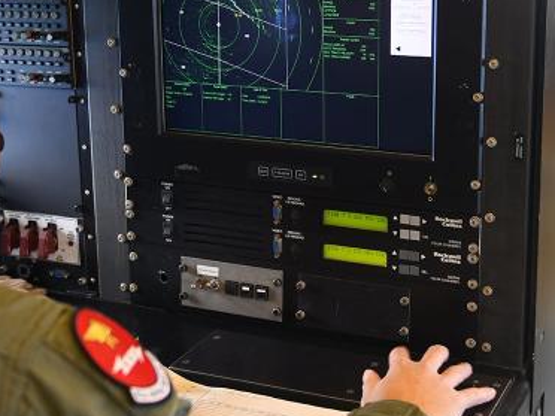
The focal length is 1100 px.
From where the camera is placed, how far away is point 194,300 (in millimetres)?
2083

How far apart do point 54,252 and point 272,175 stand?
56 cm

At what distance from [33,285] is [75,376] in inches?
52.6

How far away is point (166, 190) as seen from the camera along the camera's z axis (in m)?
2.06

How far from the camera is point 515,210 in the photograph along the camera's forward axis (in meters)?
1.77

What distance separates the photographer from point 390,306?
191 centimetres

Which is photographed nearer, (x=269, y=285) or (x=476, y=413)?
(x=476, y=413)

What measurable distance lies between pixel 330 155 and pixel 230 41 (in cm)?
27

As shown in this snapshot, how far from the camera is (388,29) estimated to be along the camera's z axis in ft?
5.81

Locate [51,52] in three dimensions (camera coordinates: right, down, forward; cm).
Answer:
(-43, -30, 210)

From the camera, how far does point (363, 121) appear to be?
184cm

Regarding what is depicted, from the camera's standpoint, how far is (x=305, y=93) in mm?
1874

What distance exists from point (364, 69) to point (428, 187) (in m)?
0.22

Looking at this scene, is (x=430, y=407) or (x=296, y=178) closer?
(x=430, y=407)

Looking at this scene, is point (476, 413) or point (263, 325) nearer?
point (476, 413)

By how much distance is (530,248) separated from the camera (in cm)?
179

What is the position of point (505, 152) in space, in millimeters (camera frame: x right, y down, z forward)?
(365, -89, 1752)

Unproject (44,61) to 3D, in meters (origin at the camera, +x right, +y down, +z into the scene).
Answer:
(-0.45, -0.28, 2.11)

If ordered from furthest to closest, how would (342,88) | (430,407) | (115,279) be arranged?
1. (115,279)
2. (342,88)
3. (430,407)

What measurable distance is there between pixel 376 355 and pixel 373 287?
121mm

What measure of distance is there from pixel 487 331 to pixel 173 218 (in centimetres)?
62

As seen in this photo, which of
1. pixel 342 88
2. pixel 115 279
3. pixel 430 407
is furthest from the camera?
pixel 115 279

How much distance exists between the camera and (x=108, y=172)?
2112 millimetres
